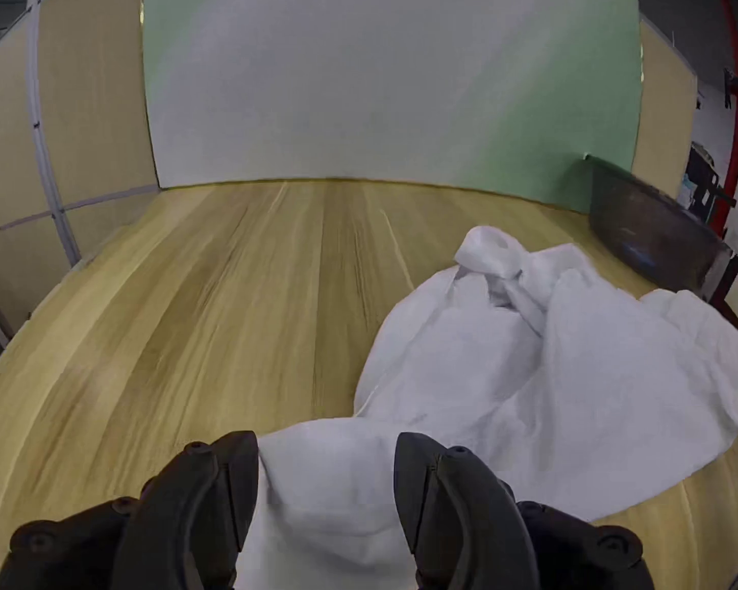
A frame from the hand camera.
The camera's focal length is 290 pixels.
Q1. Not the pixel distance, the real one: how far is point (146, 330) from point (378, 202)? Measure in metres. Roughly is fine.
A1. About 0.37 meters

Q2. Tell me how far into the scene point (137, 461) sits, measured from the camera. Measure in metres. Roughly is fine.
A2. About 0.11 meters

Q3. For point (378, 202) and point (436, 516), whose distance to the camera is larger?
A3. Point (378, 202)

